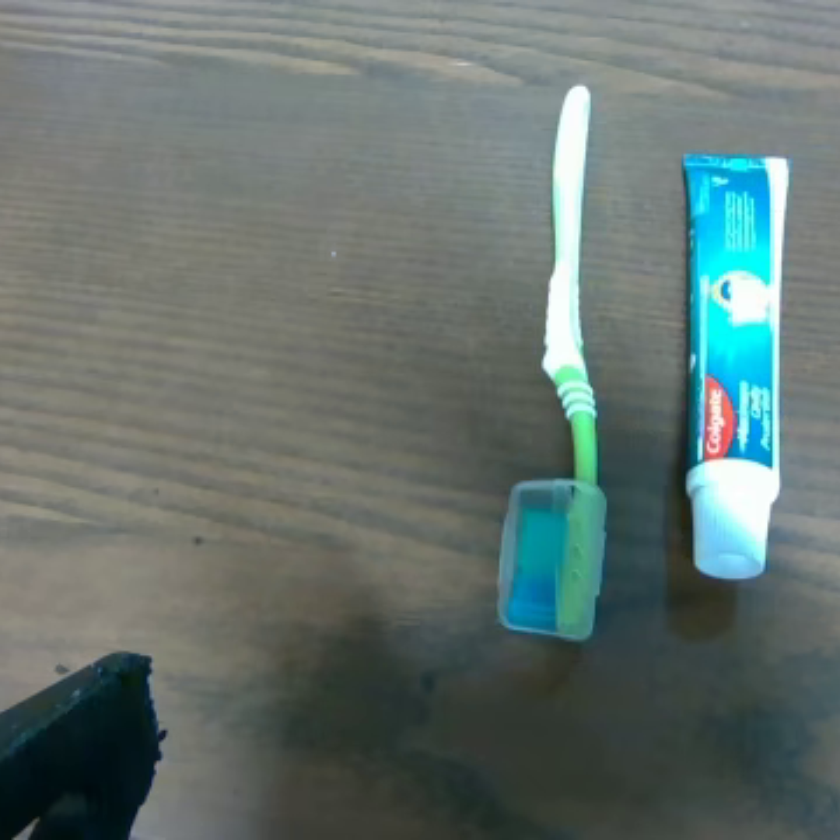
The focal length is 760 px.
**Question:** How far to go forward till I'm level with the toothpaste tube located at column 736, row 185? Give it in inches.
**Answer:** 6.7 inches

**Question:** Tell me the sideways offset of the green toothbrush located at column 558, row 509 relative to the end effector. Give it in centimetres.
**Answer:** 1.5 centimetres to the right

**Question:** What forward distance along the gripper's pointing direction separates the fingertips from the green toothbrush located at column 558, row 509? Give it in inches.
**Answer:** 3.3 inches

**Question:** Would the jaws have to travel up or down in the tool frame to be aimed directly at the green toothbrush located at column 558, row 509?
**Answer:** down

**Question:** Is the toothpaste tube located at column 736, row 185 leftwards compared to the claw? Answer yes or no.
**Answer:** no

